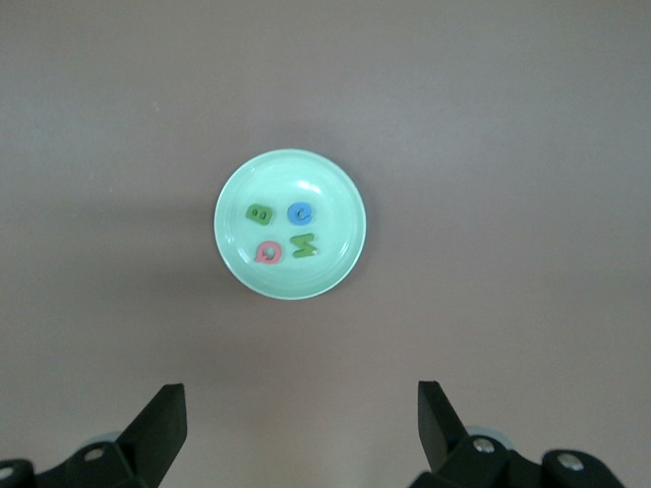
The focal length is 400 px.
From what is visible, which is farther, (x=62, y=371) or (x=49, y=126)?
(x=62, y=371)

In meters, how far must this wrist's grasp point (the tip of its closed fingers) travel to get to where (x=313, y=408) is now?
0.466

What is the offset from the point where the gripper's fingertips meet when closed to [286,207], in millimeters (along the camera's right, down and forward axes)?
(-45, -111, 369)

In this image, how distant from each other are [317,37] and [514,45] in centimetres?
24.9

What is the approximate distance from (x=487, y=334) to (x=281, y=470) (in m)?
0.379

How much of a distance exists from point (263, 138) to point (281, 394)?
1.218ft

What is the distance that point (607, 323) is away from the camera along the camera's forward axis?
565 mm

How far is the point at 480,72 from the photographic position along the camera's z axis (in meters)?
0.502

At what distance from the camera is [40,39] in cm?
49.5

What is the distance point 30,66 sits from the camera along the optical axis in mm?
502

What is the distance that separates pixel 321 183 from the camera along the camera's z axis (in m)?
0.525

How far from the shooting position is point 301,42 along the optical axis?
49.5 cm

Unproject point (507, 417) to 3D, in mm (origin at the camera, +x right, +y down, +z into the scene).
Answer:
(273, 262, 594)

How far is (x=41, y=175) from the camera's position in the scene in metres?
0.528

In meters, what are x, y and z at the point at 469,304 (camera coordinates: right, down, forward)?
(0.202, 0.084, 0.560)

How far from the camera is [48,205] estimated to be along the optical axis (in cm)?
53.5

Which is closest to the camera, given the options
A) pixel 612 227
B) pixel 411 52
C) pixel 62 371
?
pixel 411 52

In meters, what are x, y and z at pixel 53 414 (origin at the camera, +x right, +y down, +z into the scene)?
(-0.418, 0.257, 0.594)

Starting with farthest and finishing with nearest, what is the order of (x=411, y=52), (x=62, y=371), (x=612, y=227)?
(x=62, y=371)
(x=612, y=227)
(x=411, y=52)

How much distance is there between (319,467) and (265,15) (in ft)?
2.130

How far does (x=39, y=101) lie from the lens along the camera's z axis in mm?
510

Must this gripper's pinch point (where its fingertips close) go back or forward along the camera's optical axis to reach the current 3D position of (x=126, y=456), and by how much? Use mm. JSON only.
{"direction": "back", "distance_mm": 54}

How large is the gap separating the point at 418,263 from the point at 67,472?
49.2 cm

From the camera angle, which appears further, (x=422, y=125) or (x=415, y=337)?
(x=415, y=337)

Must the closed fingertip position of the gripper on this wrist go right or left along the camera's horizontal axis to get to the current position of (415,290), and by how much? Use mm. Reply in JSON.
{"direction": "right", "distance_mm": 135}

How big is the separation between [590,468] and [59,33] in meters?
0.653

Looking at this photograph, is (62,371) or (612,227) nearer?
(612,227)
